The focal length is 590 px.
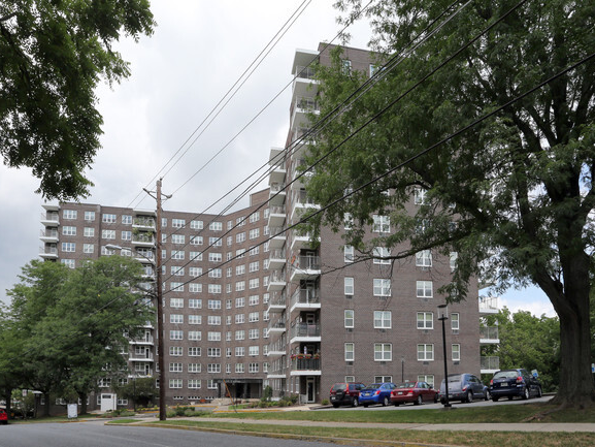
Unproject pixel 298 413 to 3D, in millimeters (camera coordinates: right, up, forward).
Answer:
(50, -9331, 29049)

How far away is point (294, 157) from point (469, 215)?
32935mm

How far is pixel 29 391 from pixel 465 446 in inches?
2915

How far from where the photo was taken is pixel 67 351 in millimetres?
51368

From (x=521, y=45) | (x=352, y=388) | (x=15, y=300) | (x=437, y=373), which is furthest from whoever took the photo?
(x=15, y=300)

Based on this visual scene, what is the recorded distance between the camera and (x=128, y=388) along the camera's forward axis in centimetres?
6990

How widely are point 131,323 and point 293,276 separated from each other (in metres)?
15.7

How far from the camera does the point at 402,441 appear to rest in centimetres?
1458

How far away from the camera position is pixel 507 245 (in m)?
17.0

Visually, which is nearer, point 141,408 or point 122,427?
point 122,427

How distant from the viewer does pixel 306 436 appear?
17.3 metres

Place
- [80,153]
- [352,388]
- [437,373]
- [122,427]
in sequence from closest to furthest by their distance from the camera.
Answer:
[80,153] < [122,427] < [352,388] < [437,373]

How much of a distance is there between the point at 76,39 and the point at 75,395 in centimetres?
6412

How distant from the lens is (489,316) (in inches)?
2895

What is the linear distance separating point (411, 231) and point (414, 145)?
3387 millimetres

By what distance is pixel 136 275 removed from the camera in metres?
60.1

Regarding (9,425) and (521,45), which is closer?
(521,45)

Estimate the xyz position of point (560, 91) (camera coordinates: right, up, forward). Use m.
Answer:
(8.21, 4.12, 18.55)

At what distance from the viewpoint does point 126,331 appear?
56.1m

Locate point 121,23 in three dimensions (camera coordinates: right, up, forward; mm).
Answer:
(-3116, 3535, 10403)

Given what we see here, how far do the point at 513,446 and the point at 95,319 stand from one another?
45.2 m

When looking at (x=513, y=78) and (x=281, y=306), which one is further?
(x=281, y=306)

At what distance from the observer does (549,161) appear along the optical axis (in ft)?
49.0
